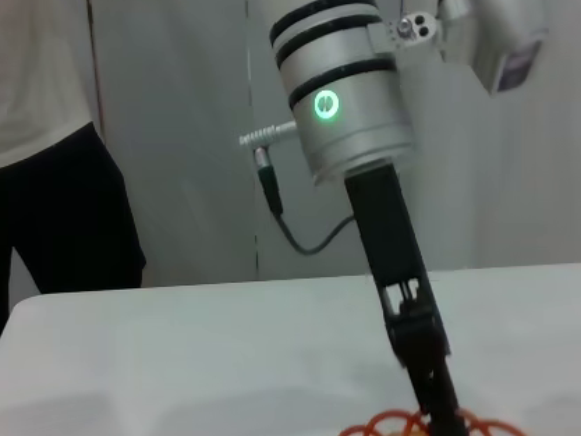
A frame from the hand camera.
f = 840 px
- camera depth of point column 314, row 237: 2.14 m
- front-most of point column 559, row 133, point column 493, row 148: point column 559, row 133
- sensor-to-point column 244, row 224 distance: 2.08 m
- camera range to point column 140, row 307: 0.71 m
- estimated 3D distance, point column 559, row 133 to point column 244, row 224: 0.96 m
